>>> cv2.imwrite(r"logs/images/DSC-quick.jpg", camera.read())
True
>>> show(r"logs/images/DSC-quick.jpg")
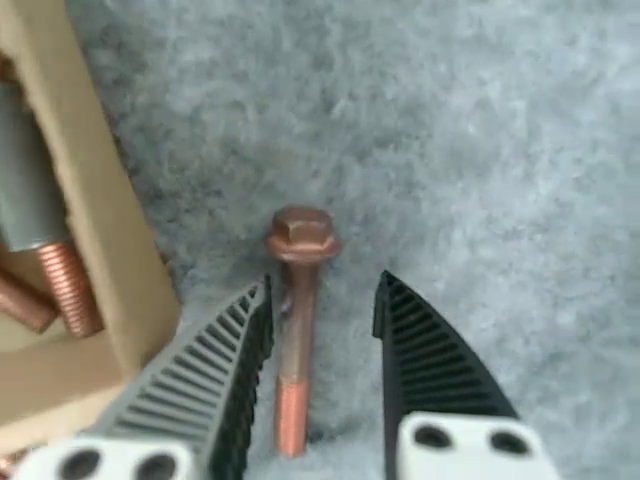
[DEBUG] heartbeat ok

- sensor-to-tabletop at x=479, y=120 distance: 11.2 cm
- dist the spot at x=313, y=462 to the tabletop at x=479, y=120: 10.6 cm
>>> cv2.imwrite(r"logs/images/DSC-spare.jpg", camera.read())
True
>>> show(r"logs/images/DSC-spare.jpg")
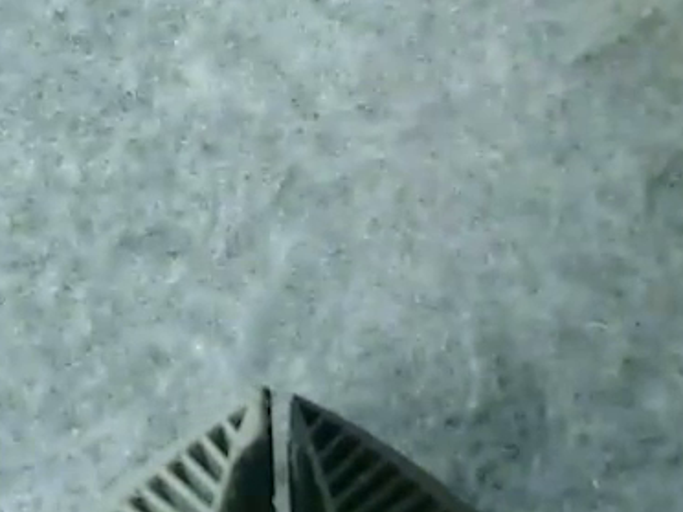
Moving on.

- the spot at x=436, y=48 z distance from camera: 17.0 cm
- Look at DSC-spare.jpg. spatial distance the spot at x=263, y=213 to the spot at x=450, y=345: 4.5 cm
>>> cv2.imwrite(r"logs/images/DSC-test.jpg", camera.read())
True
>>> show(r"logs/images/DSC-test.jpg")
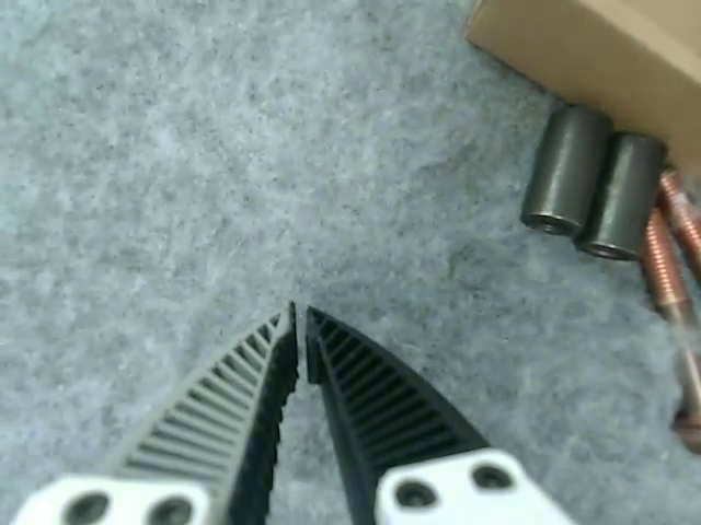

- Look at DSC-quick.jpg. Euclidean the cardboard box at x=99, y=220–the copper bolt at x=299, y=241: 4.4 cm
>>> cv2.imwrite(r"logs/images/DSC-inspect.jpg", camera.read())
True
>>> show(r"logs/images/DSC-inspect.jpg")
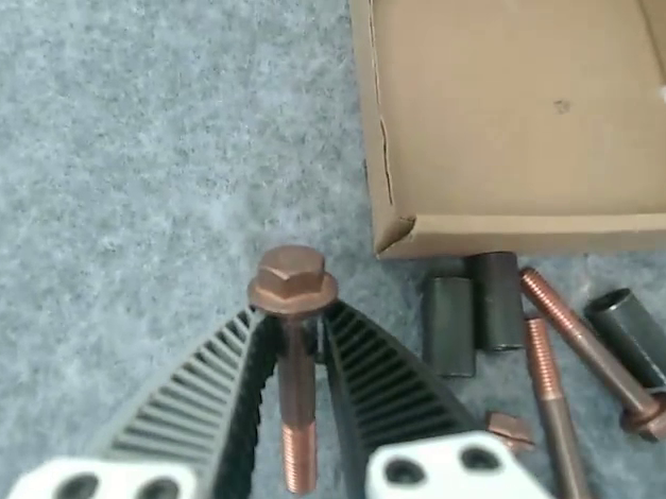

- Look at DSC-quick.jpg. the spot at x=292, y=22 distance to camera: 10.6 cm
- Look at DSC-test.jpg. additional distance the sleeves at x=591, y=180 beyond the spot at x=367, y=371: 3.5 cm
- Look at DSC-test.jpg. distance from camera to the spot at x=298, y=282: 14.5 cm
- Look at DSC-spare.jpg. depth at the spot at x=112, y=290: 16.2 cm
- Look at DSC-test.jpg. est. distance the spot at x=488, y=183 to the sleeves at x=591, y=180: 2.9 cm
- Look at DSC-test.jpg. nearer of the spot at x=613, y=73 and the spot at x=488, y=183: the spot at x=613, y=73
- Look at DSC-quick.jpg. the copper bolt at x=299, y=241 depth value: 10.8 cm
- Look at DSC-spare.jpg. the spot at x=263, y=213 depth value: 16.3 cm
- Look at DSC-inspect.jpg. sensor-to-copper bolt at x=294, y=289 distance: 10.6 cm
